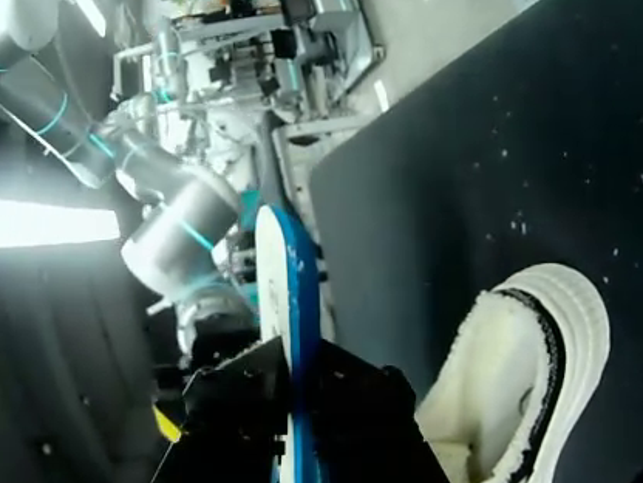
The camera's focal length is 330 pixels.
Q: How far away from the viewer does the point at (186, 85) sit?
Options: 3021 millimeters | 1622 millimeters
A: 1622 millimeters
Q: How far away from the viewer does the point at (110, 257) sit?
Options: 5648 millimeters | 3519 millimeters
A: 3519 millimeters
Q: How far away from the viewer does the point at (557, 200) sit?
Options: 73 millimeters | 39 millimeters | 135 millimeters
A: 135 millimeters
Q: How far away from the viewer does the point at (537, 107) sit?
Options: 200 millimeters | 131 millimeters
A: 131 millimeters
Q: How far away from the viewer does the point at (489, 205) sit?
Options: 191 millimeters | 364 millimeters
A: 191 millimeters
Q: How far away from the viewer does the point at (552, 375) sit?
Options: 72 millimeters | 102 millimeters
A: 102 millimeters
